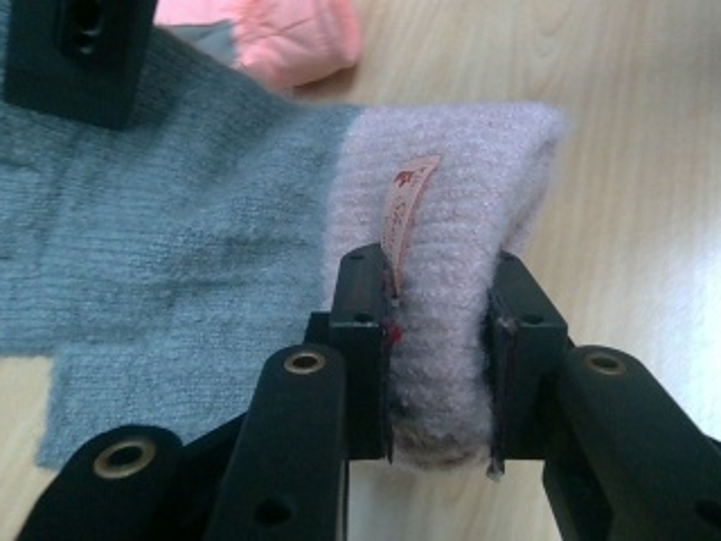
Query: Compare the depth of pixel (541,244) and pixel (217,213); which is closer to the camera?
Result: pixel (217,213)
Query: Determine the additional camera distance of pixel (647,167) over the pale pink cuff at (444,213). (in inches)
Result: approximately 4.1 inches
Query: Between pixel (557,375) and the small label at (406,197), which is at greater depth?
Result: the small label at (406,197)
Query: closer one? pixel (521,492) / pixel (422,260)
Result: pixel (422,260)
Query: Camera distance of pixel (602,57)? (in inches)
Result: approximately 9.3 inches
Query: Taking depth into account, what's the distance between the small label at (406,197) and pixel (602,57)? (in inches)
Result: approximately 7.6 inches
